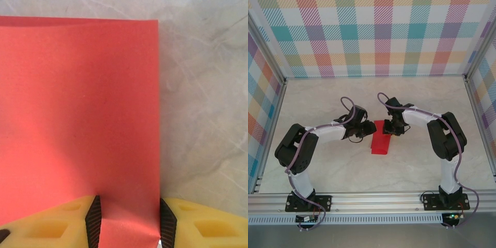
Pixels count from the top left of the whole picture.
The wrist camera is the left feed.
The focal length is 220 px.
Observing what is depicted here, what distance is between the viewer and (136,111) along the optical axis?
7.7cm

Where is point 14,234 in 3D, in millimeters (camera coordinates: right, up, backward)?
(-31, -31, -62)

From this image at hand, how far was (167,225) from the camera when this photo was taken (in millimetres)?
80

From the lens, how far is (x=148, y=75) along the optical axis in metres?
0.072

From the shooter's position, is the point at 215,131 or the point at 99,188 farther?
the point at 99,188

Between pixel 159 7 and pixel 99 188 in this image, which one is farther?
pixel 99 188

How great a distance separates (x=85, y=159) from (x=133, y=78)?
0.131 ft

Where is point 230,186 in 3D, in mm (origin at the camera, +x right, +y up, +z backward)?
(39, -23, -78)

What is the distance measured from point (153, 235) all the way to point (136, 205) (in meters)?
0.016

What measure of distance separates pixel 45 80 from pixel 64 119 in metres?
0.016

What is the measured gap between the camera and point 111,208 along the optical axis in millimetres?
96

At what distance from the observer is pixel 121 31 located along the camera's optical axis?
0.069m

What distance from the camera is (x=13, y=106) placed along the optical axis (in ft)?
0.306

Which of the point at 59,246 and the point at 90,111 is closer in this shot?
the point at 59,246

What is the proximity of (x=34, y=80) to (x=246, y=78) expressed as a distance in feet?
0.243

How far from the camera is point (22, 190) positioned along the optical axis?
11.1 cm

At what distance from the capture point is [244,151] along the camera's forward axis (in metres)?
0.072
